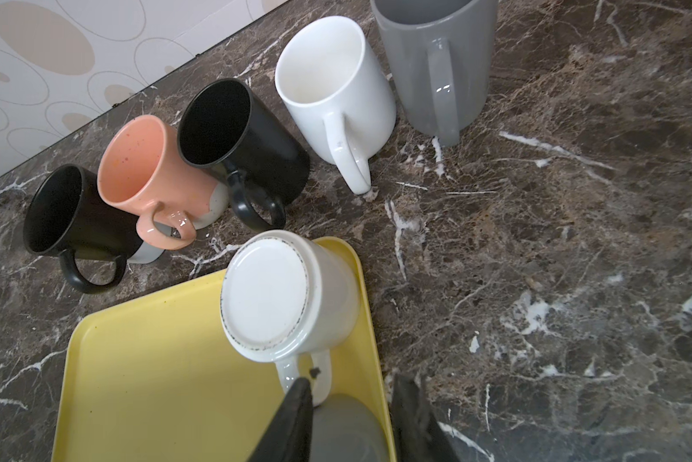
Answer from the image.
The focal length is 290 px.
[INFO] the black mug at (220, 135) forward separation from the jaw tips along the tool axis (centimetres): 23
[INFO] fingers-to-white mug at (320, 103) vertical offset, gripper frame (centimetres; count down as positive): -7
[INFO] fingers to the white mug at (320, 103) forward along the approach axis (centimetres): 17
[INFO] wrist-cam end effector alignment to the black mug at (220, 135) (centimetres; use signs: + is right and down): (-13, -3)
[INFO] the white mug at (320, 103) lateral position vs fingertips (centimetres; use signs: + is right): -2
